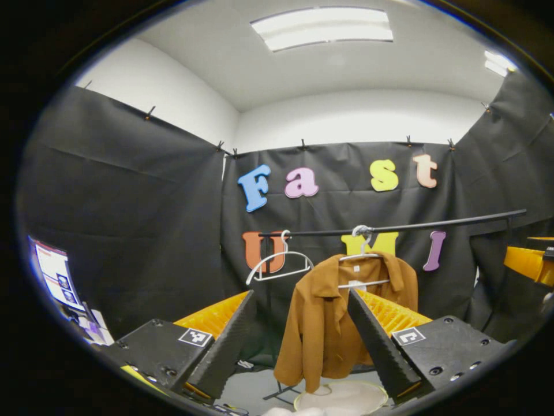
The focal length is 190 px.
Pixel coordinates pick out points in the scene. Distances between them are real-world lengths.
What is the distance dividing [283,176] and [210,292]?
978 mm

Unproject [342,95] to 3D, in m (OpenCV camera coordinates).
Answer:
(0.809, -1.748, 1.938)

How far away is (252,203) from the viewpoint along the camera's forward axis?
4.042 ft

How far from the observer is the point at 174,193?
96.5cm

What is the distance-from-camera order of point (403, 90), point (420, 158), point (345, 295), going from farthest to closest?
point (403, 90)
point (420, 158)
point (345, 295)

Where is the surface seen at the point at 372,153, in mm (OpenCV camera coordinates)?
(626, -423, 1066)

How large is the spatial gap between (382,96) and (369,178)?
71.80 inches

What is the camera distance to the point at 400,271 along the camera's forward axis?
39.1cm

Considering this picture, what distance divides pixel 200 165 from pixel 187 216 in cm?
41.3

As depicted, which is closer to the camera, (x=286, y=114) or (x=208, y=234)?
(x=208, y=234)

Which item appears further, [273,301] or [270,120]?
[270,120]

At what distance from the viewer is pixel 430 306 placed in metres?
0.636

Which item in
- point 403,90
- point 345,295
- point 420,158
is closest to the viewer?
point 345,295

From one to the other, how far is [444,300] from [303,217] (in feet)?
3.537

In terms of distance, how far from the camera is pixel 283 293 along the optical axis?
39.16 inches

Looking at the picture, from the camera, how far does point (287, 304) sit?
3.175ft

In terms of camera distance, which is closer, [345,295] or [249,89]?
[345,295]

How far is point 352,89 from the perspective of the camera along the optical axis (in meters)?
1.894

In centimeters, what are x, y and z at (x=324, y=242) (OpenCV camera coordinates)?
(26.7, 22.6, 100.4)

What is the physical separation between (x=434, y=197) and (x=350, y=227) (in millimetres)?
601

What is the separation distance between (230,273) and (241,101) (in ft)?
8.339

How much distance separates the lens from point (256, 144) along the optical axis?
213.1 cm

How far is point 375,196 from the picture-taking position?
3.196 feet
